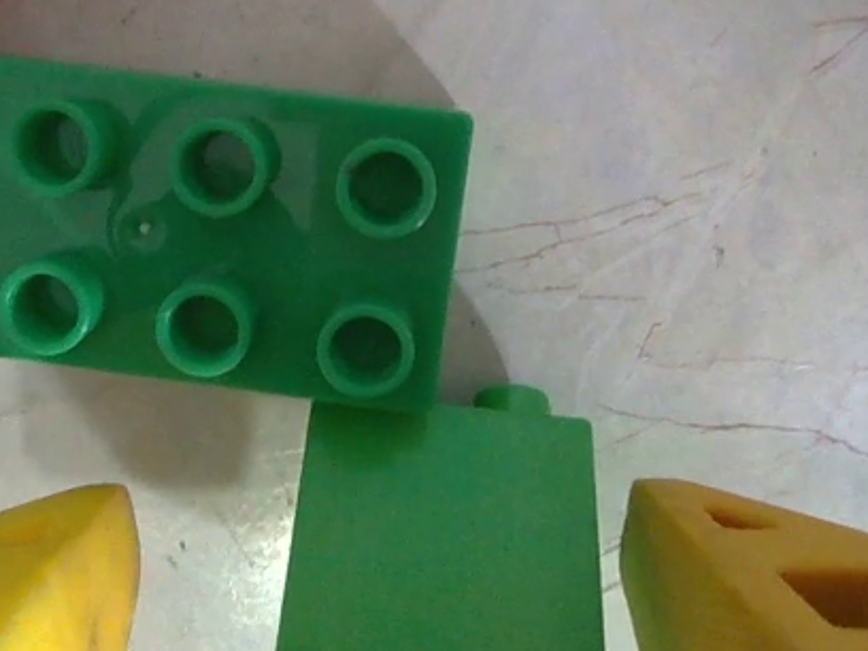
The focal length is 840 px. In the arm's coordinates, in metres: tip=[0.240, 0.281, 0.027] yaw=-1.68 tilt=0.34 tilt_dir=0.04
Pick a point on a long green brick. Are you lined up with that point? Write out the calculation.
Long green brick: pixel (152, 254)
Going straight down, the gripper lands at: (377, 528)
Gap right in the image ≈ -0.022 m
Gap up in the image ≈ 0.032 m
Image right, in the arm's axes = (cos(yaw), sin(yaw)) = (cos(-1.68), sin(-1.68)) = (-0.109, -0.994)
Image up, in the arm's axes = (-sin(yaw), cos(yaw)) = (0.994, -0.109)
Move = gap right * image right + gap up * image up = -0.022 * (-0.109, -0.994) + 0.032 * (0.994, -0.109) = (0.034, 0.018) m
New position = tip + move = (0.240, 0.281) + (0.034, 0.018) = (0.274, 0.299) m
Length of the move = sqrt(0.034^2 + 0.018^2) = 0.038 m
Lined up (within 0.02 m)? 0.038 >= 0.02, so no
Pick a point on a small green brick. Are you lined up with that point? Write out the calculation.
Small green brick: pixel (443, 562)
Going straight down, the gripper lands at: (377, 528)
Gap right in the image ≈ 0.008 m
Gap up in the image ≈ 0.001 m
Image right, in the arm's axes = (cos(yaw), sin(yaw)) = (cos(-1.68), sin(-1.68)) = (-0.109, -0.994)
Image up, in the arm's axes = (-sin(yaw), cos(yaw)) = (0.994, -0.109)
Move = gap right * image right + gap up * image up = 0.008 * (-0.109, -0.994) + 0.001 * (0.994, -0.109) = (0.000, -0.008) m
New position = tip + move = (0.240, 0.281) + (0.000, -0.008) = (0.240, 0.273) m
Length of the move = sqrt(0.000^2 + (-0.008)^2) = 0.008 m
Lined up (within 0.02 m)? 0.008 < 0.02, so yes
